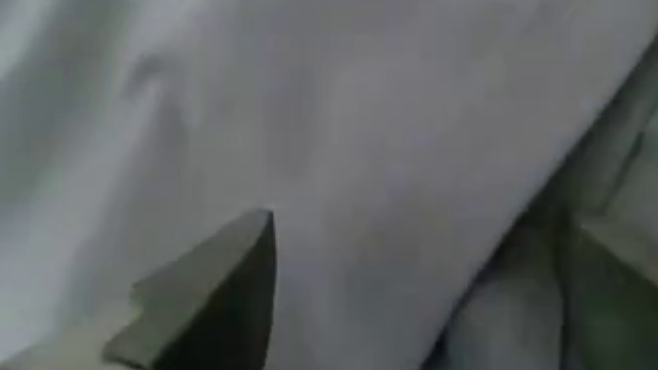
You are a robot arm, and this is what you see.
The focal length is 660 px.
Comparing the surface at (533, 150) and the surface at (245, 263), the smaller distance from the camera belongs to the surface at (245, 263).
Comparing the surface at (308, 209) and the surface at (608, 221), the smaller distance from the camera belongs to the surface at (608, 221).
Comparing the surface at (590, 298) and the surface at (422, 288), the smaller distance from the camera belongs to the surface at (590, 298).
